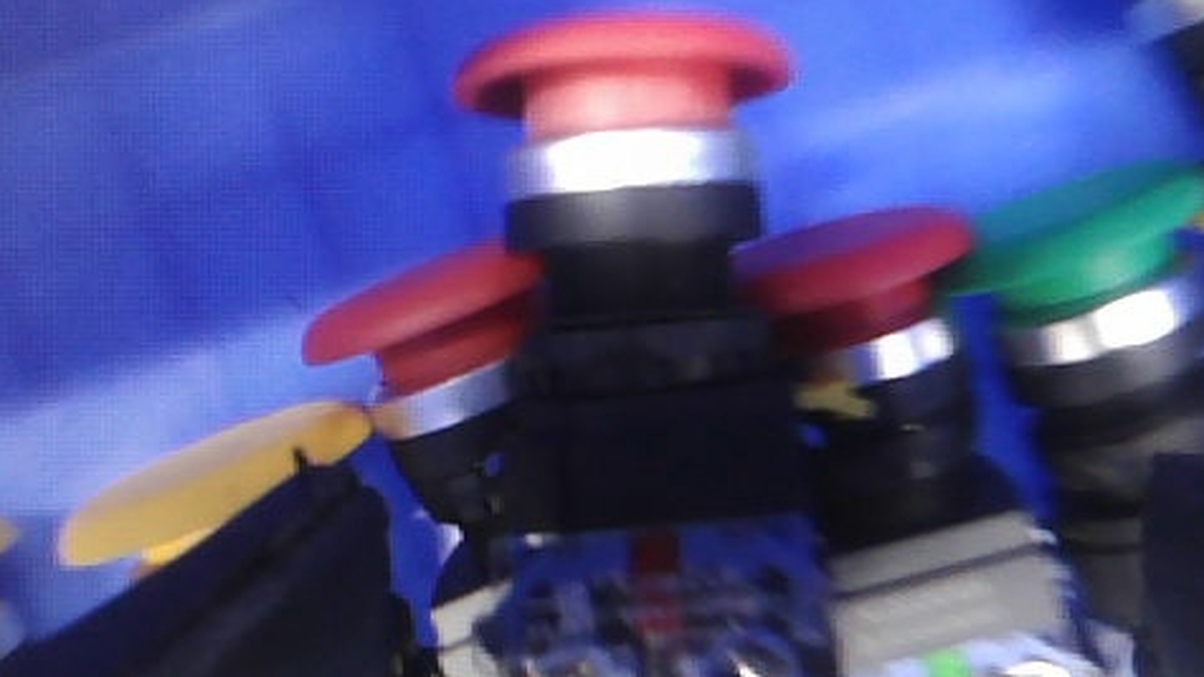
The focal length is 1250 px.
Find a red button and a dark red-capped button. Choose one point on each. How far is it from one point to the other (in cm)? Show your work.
Red button: pixel (840, 282), depth ≈ 14.3 cm
Dark red-capped button: pixel (457, 313), depth ≈ 13.7 cm
Offset across the image ≈ 4.3 cm
Depth offset = 14.3 − 13.7 = 0.6 cm
Straight-line distance = √(offset across the image² + depth offset²) = √(4.3² + 0.6²) = 4.3 cm
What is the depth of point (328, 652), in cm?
10.3
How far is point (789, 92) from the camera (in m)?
0.173
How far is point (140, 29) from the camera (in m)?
0.165
